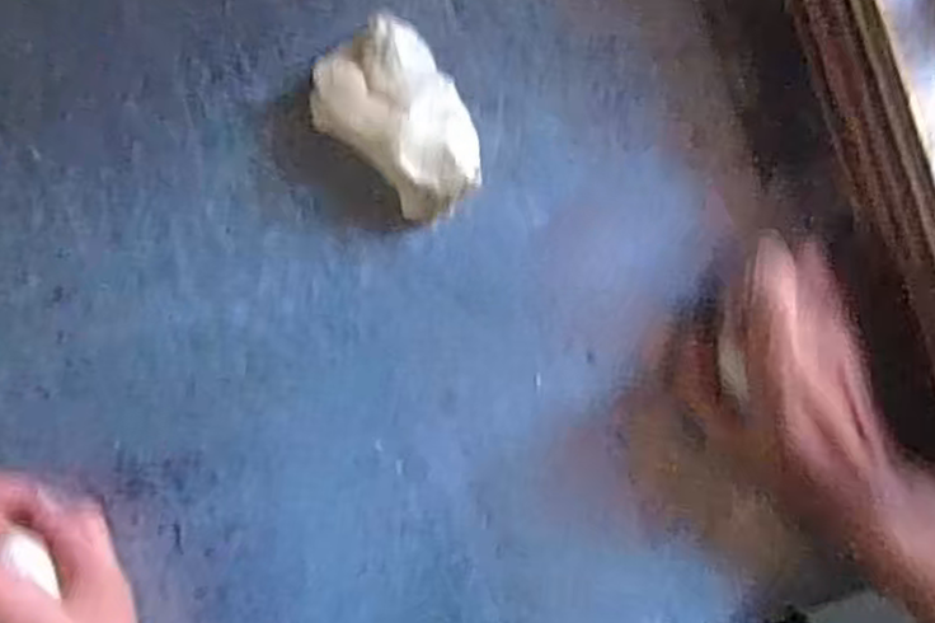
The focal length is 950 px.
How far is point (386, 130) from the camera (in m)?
0.42
